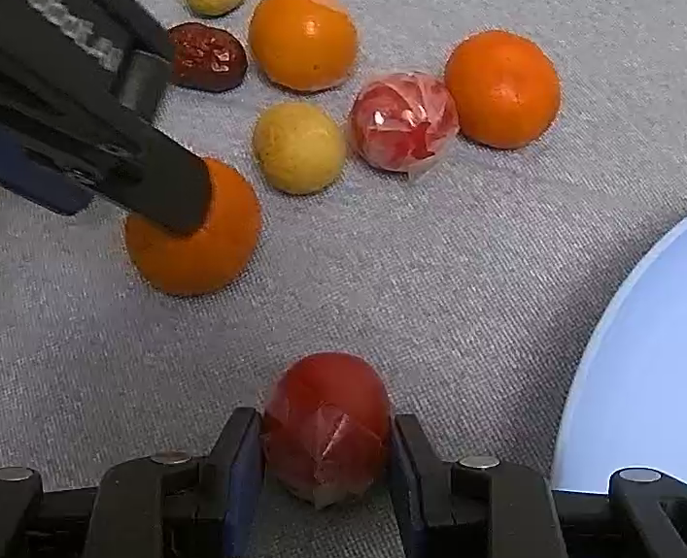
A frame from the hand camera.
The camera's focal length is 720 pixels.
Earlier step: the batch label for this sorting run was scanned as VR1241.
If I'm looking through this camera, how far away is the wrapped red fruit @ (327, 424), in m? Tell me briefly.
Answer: Looking through the camera, the wrapped red fruit @ (327, 424) is about 0.137 meters away.
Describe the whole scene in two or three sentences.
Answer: A dark gripper at the bottom holds a round red item in clear wrapping, above a grey textured surface. Several orange fruits, small yellow round items, another wrapped red item and a wrinkled dark red one lie further up, and part of a light blue round object shows at the right. Another dark mechanical gripper reaches in from the upper left, against one of the orange fruits.
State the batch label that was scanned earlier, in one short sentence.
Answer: The batch label scanned earlier was VR1241.
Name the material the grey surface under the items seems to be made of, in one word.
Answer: Fabric
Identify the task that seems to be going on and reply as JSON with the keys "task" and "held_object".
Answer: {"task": "picking up small round items from a cloth surface", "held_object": "red ball-shaped item in a clear wrapper"}
